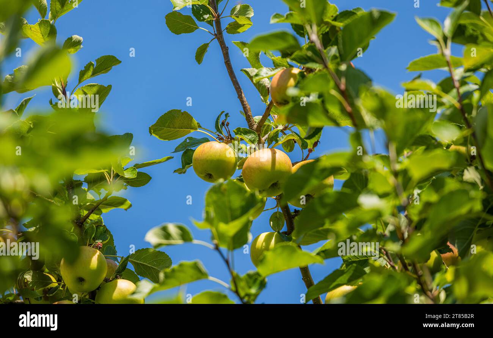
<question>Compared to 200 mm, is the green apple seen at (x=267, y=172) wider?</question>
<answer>no</answer>
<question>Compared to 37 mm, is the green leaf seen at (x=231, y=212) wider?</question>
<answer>yes</answer>
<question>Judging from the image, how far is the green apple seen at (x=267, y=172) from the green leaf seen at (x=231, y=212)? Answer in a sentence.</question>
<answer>Between the green apple seen at (x=267, y=172) and the green leaf seen at (x=231, y=212), the distance is 360 mm.</answer>
